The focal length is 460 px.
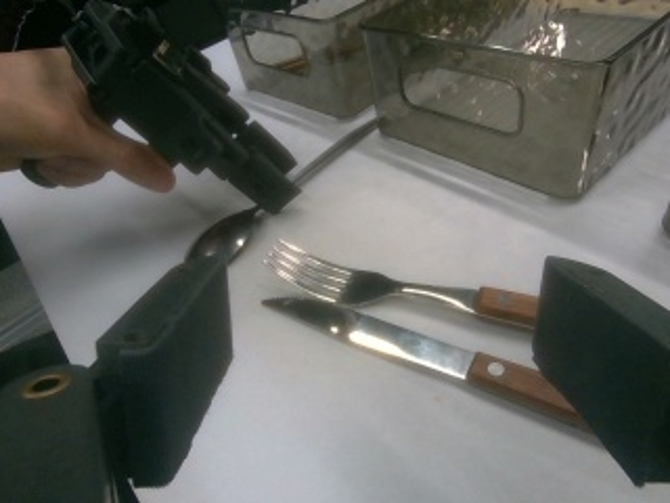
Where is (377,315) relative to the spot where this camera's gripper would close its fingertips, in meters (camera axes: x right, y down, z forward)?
(0.010, 0.023, 0.101)

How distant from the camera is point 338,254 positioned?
0.816ft

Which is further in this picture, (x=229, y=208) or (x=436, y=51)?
(x=229, y=208)

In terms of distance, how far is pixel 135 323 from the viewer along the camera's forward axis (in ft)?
0.226

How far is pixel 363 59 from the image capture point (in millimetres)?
333

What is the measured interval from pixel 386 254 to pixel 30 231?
0.262m

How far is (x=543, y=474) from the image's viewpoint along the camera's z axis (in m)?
0.152

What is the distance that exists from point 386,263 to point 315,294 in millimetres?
40

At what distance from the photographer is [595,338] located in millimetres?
82

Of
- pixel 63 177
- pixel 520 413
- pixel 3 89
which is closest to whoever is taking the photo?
pixel 520 413

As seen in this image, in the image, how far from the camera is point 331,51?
0.317 metres

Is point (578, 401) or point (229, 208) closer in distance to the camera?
point (578, 401)

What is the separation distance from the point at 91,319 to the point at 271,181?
0.125 m

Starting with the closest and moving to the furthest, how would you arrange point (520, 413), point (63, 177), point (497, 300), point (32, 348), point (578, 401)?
point (578, 401) < point (520, 413) < point (497, 300) < point (63, 177) < point (32, 348)

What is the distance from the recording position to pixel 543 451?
0.515 ft

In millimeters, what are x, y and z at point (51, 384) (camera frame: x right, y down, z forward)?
(-39, 18, 62)

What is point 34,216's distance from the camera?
1.122 ft

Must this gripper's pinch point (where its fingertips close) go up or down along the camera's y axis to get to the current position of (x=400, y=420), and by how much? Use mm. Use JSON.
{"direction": "down", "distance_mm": 59}

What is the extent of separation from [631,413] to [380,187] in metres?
0.222

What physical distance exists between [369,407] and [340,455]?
22 mm

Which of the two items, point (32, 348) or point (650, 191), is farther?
point (32, 348)

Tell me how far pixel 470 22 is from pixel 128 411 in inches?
15.03

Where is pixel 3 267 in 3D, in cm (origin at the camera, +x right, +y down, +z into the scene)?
(-95.3, 4.5, 131.0)

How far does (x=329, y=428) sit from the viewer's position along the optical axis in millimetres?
178

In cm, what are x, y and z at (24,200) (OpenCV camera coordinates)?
(-24.9, -4.1, 36.5)

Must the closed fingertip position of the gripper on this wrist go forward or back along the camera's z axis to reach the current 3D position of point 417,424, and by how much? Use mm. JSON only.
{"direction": "forward", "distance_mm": 61}

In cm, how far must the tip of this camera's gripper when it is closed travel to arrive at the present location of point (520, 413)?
9.7
